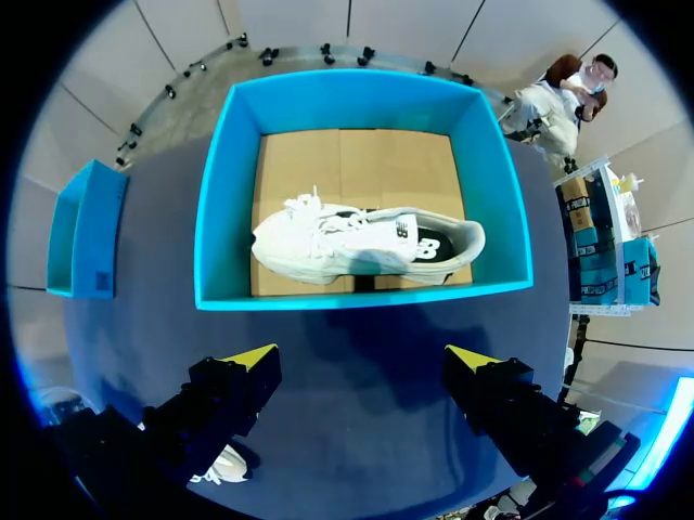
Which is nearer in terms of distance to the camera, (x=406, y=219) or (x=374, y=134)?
(x=406, y=219)

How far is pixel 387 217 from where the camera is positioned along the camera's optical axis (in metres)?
0.242

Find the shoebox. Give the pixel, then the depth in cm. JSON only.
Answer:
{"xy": [358, 298], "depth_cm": 19.5}

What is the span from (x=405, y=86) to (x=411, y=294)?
11.39 inches

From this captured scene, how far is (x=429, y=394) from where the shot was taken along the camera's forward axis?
1.085 feet

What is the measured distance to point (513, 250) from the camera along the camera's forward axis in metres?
0.246

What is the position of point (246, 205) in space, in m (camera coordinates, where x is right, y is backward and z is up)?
(-0.176, -0.307, 0.093)

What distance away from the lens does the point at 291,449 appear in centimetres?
29.9

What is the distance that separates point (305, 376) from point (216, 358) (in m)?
0.159

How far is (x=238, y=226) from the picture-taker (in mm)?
279

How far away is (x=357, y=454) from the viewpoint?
309mm

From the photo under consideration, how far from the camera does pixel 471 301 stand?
1.153 ft

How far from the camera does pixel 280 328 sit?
321 mm

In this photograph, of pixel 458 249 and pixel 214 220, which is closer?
pixel 214 220

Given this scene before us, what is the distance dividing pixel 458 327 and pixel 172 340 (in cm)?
51.3

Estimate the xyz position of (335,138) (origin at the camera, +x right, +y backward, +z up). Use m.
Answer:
(-0.047, -0.350, 0.222)

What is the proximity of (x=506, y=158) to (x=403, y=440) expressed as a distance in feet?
1.565

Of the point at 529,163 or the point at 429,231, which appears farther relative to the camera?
the point at 529,163
